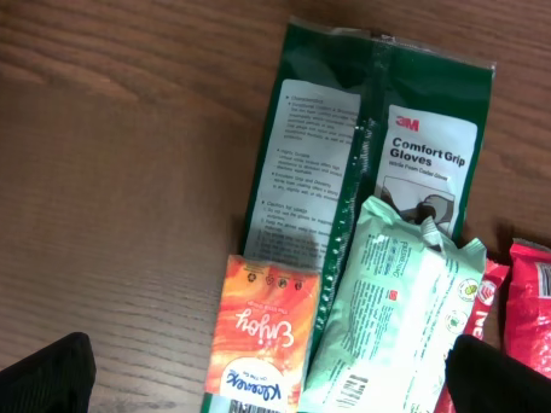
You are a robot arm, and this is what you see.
Should I advise someone starting from the orange tissue packet seen at column 265, row 338 to search to the left in the image for the dark green glove packet seen at column 409, row 133?
Answer:
no
Which side of the frame, left or right, holds the dark green glove packet seen at column 409, row 133?
Answer:
right
If the box drawn around the orange tissue packet seen at column 265, row 338 is expanded until it covers the pale green wipes packet seen at column 392, row 301 too, which vertical edge of the box stays where it was, the left or right one?
Answer:
left
